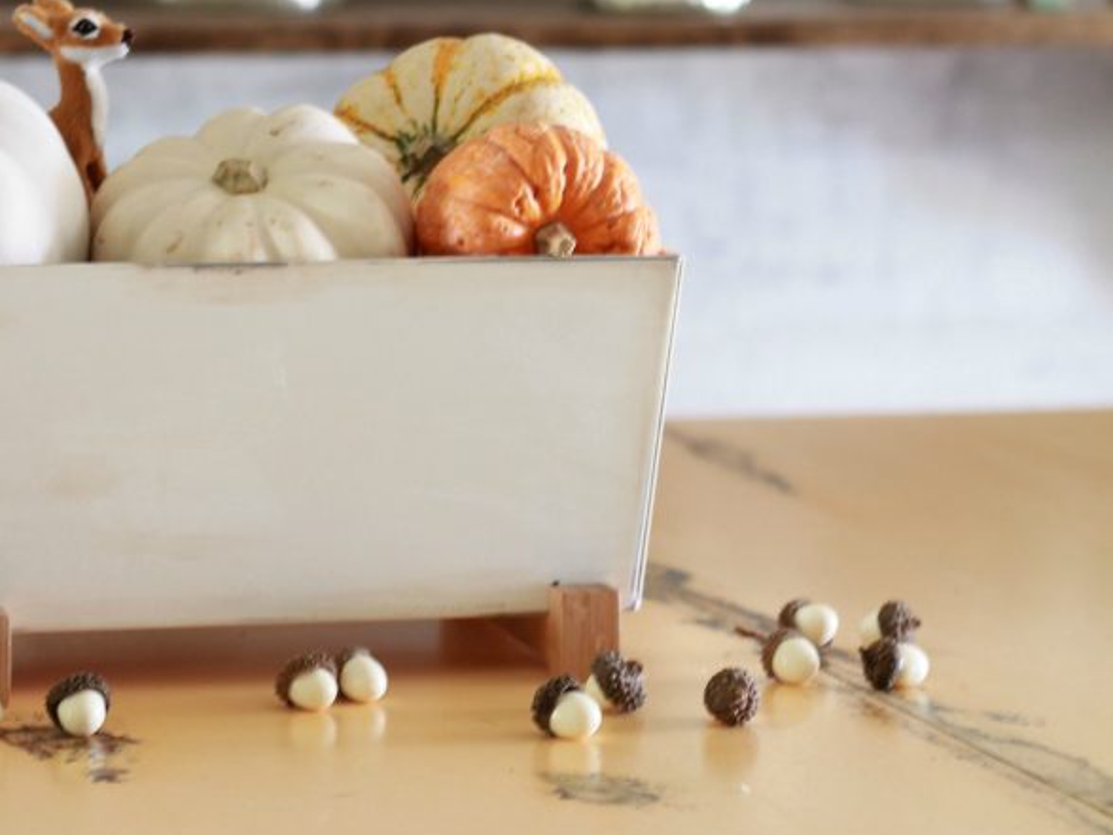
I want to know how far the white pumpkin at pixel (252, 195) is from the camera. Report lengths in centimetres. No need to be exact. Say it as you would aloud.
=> One hundred thirty-two centimetres.
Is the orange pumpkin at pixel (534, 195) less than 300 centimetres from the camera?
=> Yes.
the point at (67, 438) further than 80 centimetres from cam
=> Yes.
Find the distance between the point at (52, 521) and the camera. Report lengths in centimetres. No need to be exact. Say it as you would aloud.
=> One hundred twenty-nine centimetres.
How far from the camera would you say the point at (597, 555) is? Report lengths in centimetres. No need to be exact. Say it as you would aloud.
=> One hundred thirty-three centimetres.
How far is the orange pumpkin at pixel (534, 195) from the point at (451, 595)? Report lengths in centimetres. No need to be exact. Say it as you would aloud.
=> Thirteen centimetres.
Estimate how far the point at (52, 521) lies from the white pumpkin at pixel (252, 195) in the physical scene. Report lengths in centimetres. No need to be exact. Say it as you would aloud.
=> Thirteen centimetres.
